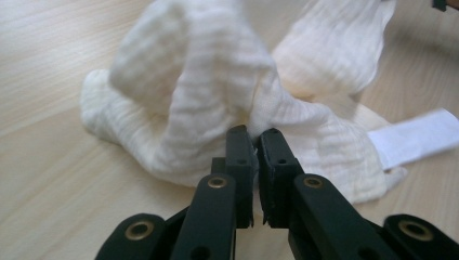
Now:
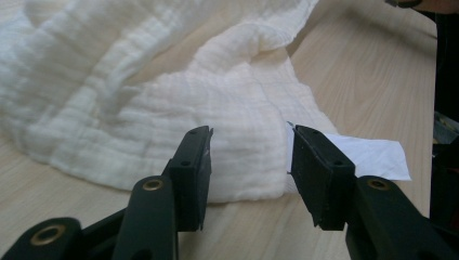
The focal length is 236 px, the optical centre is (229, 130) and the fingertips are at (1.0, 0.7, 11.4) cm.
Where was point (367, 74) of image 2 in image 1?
[416, 86]
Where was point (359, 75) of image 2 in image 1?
[408, 88]
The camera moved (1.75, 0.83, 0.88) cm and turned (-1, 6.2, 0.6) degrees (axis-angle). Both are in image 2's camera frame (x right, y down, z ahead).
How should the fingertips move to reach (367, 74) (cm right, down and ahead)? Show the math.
Match in image 1: (416, 86)
Lens distortion: small
With the camera's turn undone = (416, 86) rotated by (1, -6.2, -0.6) degrees = (378, 83)
Shift in x = 378 − 367 = 11 px
Pixels from centre = 378 − 229 = 149 px
Depth = (focal length × move right − pixels from centre × move ahead) ÷ shift = (236 × 1.75 − 149 × 0.88) ÷ 11 = (413 − 131.12) ÷ 11 = 281.88 ÷ 11 = 25.6 cm
Right of the camera = (x − centre x) × depth ÷ focal length = (367 − 229) × 25.6 ÷ 236 = 15.0 cm
Down from the camera = (y − centre y) × depth ÷ focal length = (74 − 130) × 25.6 ÷ 236 = -6.1 cm
From the fingertips = (right, down, depth) − fingertips = (15.0, -6.1, 25.6) − (1.0, 0.7, 11.4) = (14.0, -6.8, 14.2) cm
Would closing now pinch that exact spot? no
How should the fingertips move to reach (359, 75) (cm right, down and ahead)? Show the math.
Match in image 1: (408, 88)
Lens distortion: small
With the camera's turn undone = (408, 88) rotated by (1, -6.2, -0.6) degrees = (371, 85)
Shift in x = 371 − 359 = 12 px
Pixels from centre = 371 − 229 = 142 px
Depth = (focal length × move right − pixels from centre × move ahead) ÷ shift = (236 × 1.75 − 142 × 0.88) ÷ 12 = (413 − 124.96) ÷ 12 = 288.04 ÷ 12 = 24.0 cm
Right of the camera ≈ 13.4 cm
Down from the camera ≈ -5.6 cm
From the fingertips = (right, down, depth) − fingertips = (13.4, -5.6, 24.0) − (1.0, 0.7, 11.4) = (12.4, -6.3, 12.6) cm
Would closing now pinch that exact spot? no
